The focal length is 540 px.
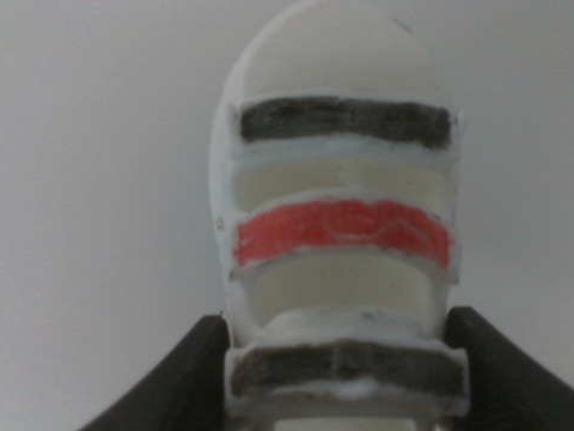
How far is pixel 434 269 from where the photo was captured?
0.109 m

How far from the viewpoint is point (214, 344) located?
4.10 inches

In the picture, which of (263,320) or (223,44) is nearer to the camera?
(263,320)

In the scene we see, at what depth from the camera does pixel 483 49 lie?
0.722ft

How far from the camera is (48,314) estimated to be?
0.239 metres

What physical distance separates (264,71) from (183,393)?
0.062m

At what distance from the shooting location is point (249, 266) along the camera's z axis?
0.327 ft

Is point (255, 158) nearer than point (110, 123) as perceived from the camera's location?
Yes

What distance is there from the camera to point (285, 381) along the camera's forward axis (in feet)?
0.288

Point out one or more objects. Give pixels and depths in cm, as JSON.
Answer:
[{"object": "shoe", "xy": [339, 228], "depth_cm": 9.9}]

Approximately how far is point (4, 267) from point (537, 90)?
0.235m

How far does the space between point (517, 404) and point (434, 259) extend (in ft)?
0.120

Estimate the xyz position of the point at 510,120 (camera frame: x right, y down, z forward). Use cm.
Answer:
(9.3, -4.0, 22.1)

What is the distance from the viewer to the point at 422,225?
105mm

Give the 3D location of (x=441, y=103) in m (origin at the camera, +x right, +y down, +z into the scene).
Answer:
(0.060, -0.044, 0.207)

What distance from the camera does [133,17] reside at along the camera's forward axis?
0.749 feet

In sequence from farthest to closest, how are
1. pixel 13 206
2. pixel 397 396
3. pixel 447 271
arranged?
pixel 13 206, pixel 447 271, pixel 397 396
